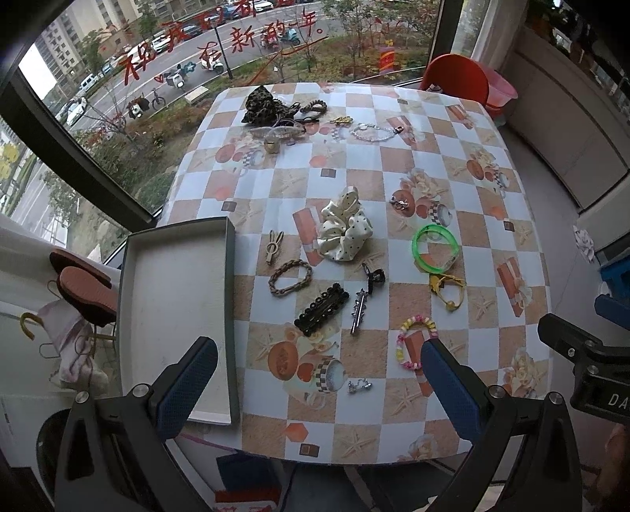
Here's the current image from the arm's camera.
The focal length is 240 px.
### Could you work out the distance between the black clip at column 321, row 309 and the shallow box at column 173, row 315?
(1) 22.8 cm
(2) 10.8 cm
(1)

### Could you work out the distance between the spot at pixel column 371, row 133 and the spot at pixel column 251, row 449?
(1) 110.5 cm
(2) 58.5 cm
(2)

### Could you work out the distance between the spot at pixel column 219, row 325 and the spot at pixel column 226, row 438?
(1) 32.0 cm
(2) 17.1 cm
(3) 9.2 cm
(2)

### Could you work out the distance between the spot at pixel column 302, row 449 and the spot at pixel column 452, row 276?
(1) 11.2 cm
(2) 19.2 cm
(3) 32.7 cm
(3)

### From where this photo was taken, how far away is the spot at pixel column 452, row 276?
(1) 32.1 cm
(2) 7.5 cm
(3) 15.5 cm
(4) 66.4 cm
(1)

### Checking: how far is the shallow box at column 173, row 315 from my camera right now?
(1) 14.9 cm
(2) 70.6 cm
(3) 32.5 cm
(3)

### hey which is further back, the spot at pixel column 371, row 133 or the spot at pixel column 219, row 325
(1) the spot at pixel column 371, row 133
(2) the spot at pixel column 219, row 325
(1)

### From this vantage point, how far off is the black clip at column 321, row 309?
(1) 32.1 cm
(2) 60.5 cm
(1)

